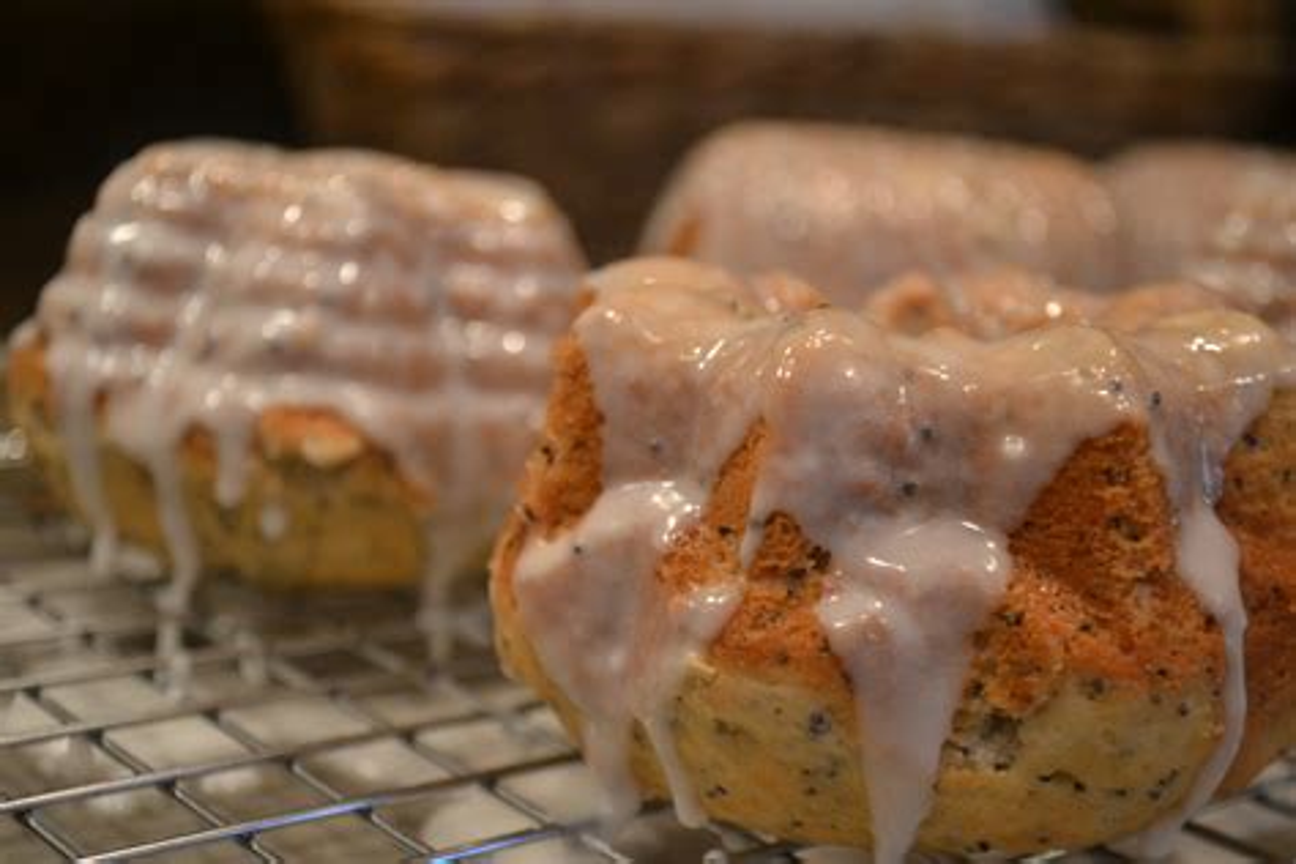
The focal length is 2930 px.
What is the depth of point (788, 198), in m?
0.574
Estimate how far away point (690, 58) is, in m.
0.660
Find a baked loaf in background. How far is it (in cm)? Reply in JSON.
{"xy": [884, 206], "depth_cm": 57.0}
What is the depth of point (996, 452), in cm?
35.9
